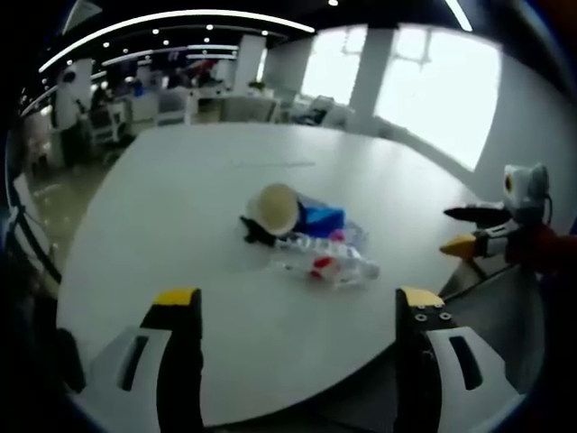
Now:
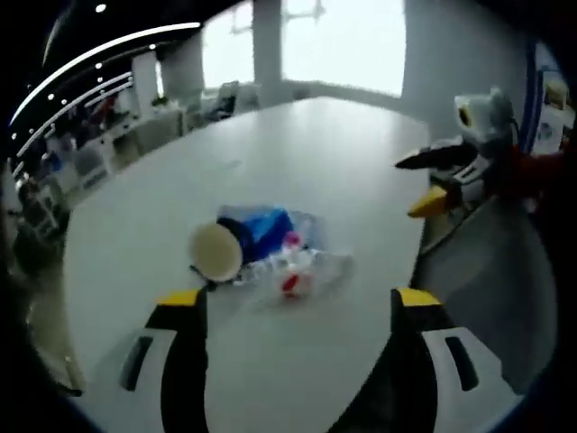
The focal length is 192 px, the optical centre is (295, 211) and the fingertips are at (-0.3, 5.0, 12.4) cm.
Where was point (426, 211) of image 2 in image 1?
[456, 250]
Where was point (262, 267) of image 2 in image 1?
[306, 239]
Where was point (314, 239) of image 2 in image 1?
[355, 244]
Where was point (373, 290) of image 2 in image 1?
[388, 305]
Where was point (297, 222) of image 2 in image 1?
[346, 225]
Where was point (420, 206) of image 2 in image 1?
[452, 244]
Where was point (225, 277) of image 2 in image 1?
[275, 232]
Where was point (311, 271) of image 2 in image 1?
[343, 263]
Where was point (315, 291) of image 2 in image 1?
[339, 283]
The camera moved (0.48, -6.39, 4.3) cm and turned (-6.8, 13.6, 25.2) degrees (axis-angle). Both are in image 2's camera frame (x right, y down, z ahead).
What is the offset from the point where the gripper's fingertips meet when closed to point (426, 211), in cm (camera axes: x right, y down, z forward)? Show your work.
Match in image 1: (456, 250)
Lens distortion: too large to triangulate
Estimated depth ≈ 19.8 cm
Right of the camera ≈ 16.3 cm
Down from the camera ≈ 0.1 cm
Offset = (right, down, depth) - fingertips = (16.3, 0.1, 19.8) - (-0.3, 5.0, 12.4) = (16.6, -4.9, 7.4) cm
Would the fingertips close on that exact spot? no
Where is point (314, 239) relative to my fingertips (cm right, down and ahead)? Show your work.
Match in image 1: (355, 244)
Lens distortion: small
Corrected for the turn = (355, 244) rotated by (6.8, -13.6, -25.2) degrees = (312, 203)
Parallax in y = 203 - 239 = -36 px
Pixels from centre = 203 - 211 = -8 px
Depth = (focal length * move down - pixels from centre * move ahead) / parallax = (192 * (-6.39) - (-8) * 4.3) / (-36) = (-1226.88 - (-34.4)) / (-36) = -1192.48 / (-36) = 33.1 cm
Right of the camera ≈ 3.2 cm
Down from the camera ≈ 5.0 cm
Offset = (right, down, depth) - fingertips = (3.2, 5.0, 33.1) - (-0.3, 5.0, 12.4) = (3.5, 0.0, 20.7) cm
Would the fingertips close on that exact spot? no
